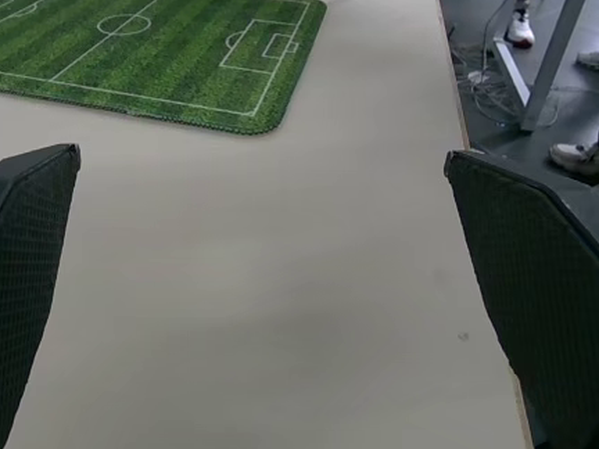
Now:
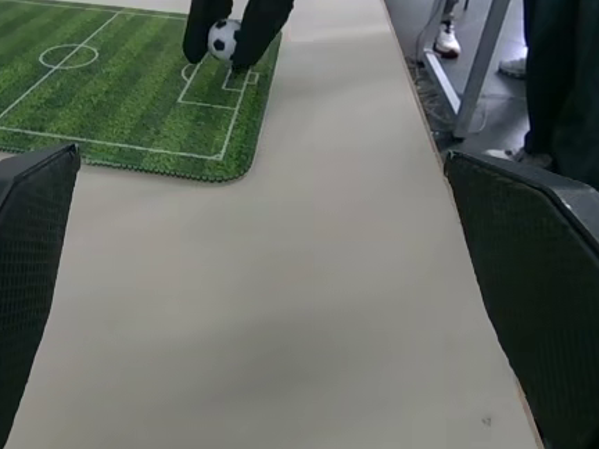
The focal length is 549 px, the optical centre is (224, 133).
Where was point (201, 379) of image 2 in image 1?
[214, 287]
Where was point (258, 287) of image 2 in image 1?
[273, 221]
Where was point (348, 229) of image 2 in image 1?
[364, 179]
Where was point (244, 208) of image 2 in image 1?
[270, 157]
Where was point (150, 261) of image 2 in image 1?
[180, 195]
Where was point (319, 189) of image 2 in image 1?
[342, 144]
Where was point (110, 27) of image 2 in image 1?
out of view
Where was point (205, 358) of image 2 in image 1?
[220, 272]
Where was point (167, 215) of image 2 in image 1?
[199, 160]
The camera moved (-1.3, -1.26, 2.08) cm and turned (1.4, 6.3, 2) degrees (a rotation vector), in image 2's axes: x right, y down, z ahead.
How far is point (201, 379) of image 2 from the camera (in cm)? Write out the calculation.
Same point in image 1: (214, 287)
Lens distortion: small
Without the rotation = (214, 287) rotated by (-1.4, -6.3, -2) degrees = (159, 304)
Disparity in y = 304 - 379 = -75 px
Pixels from centre = 304 - 133 = 171 px
Depth = (focal length * move down - pixels from centre * move ahead) / disparity = (549 * (-1.26) - 171 * 2.08) / (-75) = (-691.74 - 355.68) / (-75) = -1047.42 / (-75) = 14.0 cm
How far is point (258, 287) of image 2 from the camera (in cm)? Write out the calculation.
Same point in image 1: (273, 221)
Lens distortion: small
Without the rotation = (273, 221) rotated by (-1.4, -6.3, -2) degrees = (216, 234)
Disparity in y = 234 - 287 = -53 px
Pixels from centre = 234 - 133 = 101 px
Depth = (focal length * move down - pixels from centre * move ahead) / disparity = (549 * (-1.26) - 101 * 2.08) / (-53) = (-691.74 - 210.08) / (-53) = -901.82 / (-53) = 17.0 cm
